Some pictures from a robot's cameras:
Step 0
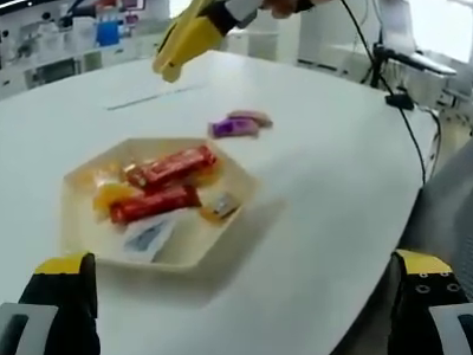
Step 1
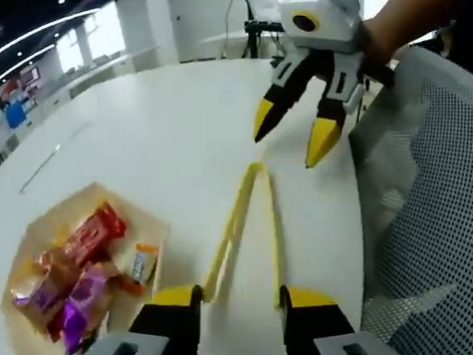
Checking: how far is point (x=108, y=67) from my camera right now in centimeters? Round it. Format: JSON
{"result_cm": 218}
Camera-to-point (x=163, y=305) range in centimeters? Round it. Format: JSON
{"result_cm": 8}
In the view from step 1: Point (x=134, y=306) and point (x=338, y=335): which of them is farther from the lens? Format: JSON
{"result": "point (x=134, y=306)"}
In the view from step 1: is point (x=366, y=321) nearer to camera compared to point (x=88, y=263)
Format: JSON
{"result": true}
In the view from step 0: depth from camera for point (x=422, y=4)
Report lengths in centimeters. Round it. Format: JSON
{"result_cm": 238}
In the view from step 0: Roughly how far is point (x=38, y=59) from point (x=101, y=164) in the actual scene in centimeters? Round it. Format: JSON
{"result_cm": 227}
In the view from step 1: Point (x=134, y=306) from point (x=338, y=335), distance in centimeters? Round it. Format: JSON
{"result_cm": 14}
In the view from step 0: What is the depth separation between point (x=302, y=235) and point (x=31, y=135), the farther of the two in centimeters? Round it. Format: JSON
{"result_cm": 16}
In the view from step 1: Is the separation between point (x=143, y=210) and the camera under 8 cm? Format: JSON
{"result": false}
